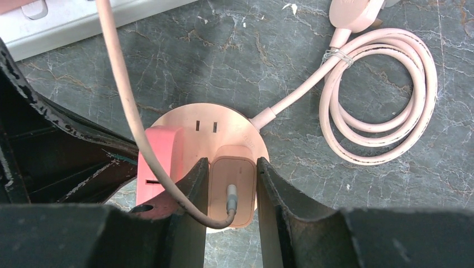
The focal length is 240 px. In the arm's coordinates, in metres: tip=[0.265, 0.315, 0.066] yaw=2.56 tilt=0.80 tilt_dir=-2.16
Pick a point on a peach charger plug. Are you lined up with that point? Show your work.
Peach charger plug: pixel (231, 183)
Spot straight below the gripper: (233, 161)
Error right in the image ≈ -0.001 m
Error up in the image ≈ -0.011 m
Image right, in the arm's axes = (cos(yaw), sin(yaw)) = (cos(2.56), sin(2.56)) = (-0.836, 0.549)
Image up, in the arm's axes = (-sin(yaw), cos(yaw)) = (-0.549, -0.836)
Move = error right · image right + error up · image up = -0.001 · (-0.836, 0.549) + (-0.011) · (-0.549, -0.836) = (0.007, 0.009) m
Goal = tip + move = (0.265, 0.315) + (0.007, 0.009) = (0.272, 0.324) m
Distance to move = √(0.007² + 0.009²) = 0.011 m
Lined up (within 0.02 m)? 0.011 < 0.02, so yes
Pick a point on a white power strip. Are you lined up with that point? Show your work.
White power strip: pixel (83, 23)
Spot straight below the gripper: (233, 161)
Error right in the image ≈ -0.106 m
Error up in the image ≈ 0.093 m
Image right, in the arm's axes = (cos(yaw), sin(yaw)) = (cos(2.56), sin(2.56)) = (-0.836, 0.549)
Image up, in the arm's axes = (-sin(yaw), cos(yaw)) = (-0.549, -0.836)
Move = error right · image right + error up · image up = -0.106 · (-0.836, 0.549) + 0.093 · (-0.549, -0.836) = (0.038, -0.136) m
Goal = tip + move = (0.265, 0.315) + (0.038, -0.136) = (0.303, 0.179) m
Distance to move = √(0.038² + (-0.136)²) = 0.141 m
Lined up (within 0.02 m)? 0.141 ≥ 0.02, so no
